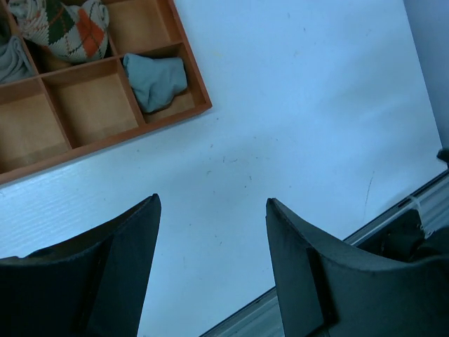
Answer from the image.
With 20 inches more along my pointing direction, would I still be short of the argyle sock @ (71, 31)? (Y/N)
N.
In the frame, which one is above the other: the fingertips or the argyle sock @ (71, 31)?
The argyle sock @ (71, 31).
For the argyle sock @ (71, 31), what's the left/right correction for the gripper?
15.5 centimetres left.
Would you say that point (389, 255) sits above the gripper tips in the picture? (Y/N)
N.
